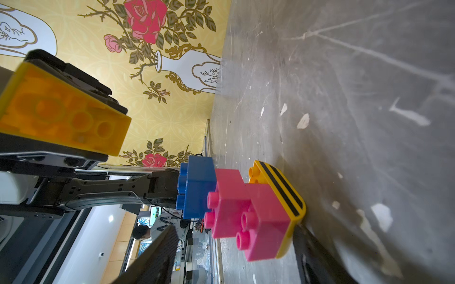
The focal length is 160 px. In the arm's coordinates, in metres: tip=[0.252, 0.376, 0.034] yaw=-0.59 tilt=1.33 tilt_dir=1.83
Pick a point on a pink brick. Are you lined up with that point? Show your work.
Pink brick: pixel (246, 214)
Going straight down, the gripper lands at: (233, 234)
Error right in the picture ~ 0.021 m
Error up in the picture ~ 0.014 m
Picture right, in the arm's axes = (cos(yaw), sin(yaw)) = (cos(-0.59), sin(-0.59)) = (0.831, -0.556)
Picture up, in the arm's axes = (-sin(yaw), cos(yaw)) = (0.556, 0.831)
Move = error right * picture right + error up * picture up = 0.021 * (0.831, -0.556) + 0.014 * (0.556, 0.831) = (0.025, 0.000) m
New position = tip + move = (0.252, 0.376) + (0.025, 0.000) = (0.277, 0.376) m
Length of the move = sqrt(0.025**2 + 0.000**2) = 0.025 m
Lined up (within 0.02 m)? 0.025 >= 0.02, so no
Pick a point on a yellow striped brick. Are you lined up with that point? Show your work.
Yellow striped brick: pixel (283, 194)
Going straight down, the gripper lands at: (233, 234)
Error right in the picture ~ 0.017 m
Error up in the picture ~ 0.023 m
Picture right, in the arm's axes = (cos(yaw), sin(yaw)) = (cos(-0.59), sin(-0.59)) = (0.831, -0.556)
Picture up, in the arm's axes = (-sin(yaw), cos(yaw)) = (0.556, 0.831)
Move = error right * picture right + error up * picture up = 0.017 * (0.831, -0.556) + 0.023 * (0.556, 0.831) = (0.027, 0.010) m
New position = tip + move = (0.252, 0.376) + (0.027, 0.010) = (0.279, 0.386) m
Length of the move = sqrt(0.027**2 + 0.010**2) = 0.029 m
Lined up (within 0.02 m)? 0.029 >= 0.02, so no
